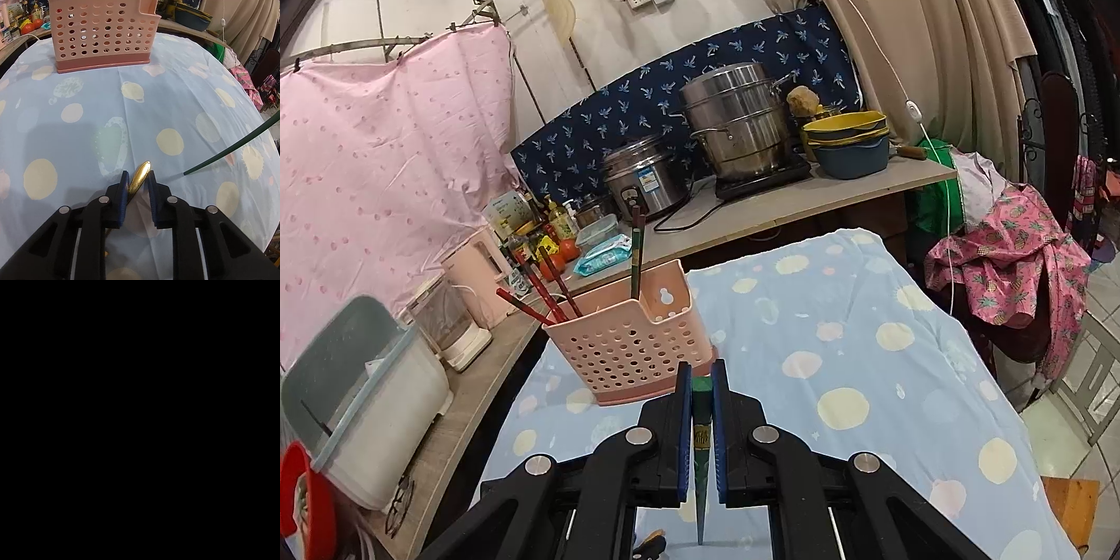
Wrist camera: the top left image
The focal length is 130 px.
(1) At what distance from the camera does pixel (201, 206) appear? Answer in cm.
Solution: 12.0 centimeters
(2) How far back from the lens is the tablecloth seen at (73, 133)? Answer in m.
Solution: 0.137 meters
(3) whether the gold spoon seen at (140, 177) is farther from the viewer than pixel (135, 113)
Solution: no
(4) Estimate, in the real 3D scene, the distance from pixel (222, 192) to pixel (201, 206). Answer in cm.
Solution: 3.7 centimeters
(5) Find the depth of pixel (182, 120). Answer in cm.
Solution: 17.0 centimeters
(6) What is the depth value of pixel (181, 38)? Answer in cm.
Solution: 40.0 centimeters
